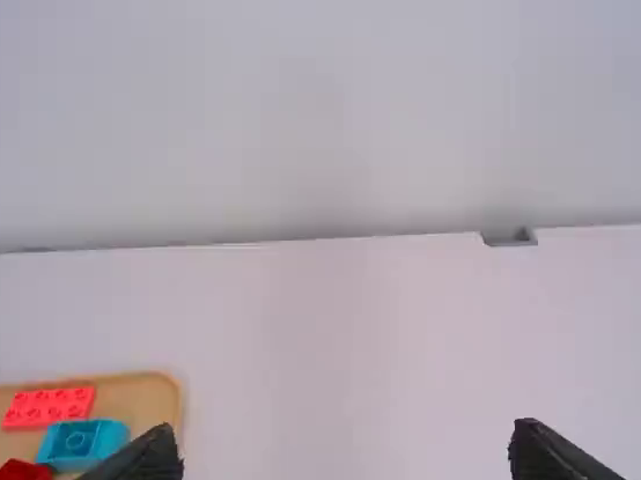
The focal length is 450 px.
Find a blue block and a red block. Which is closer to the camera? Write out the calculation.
Blue block: at (73, 445), depth ~ 33.5 cm
Red block: at (39, 407), depth ~ 36.9 cm
Compare the depths: 33.5 < 36.9
Closer: blue block
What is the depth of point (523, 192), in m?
0.558
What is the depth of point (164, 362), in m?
0.417
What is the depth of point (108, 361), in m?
0.418
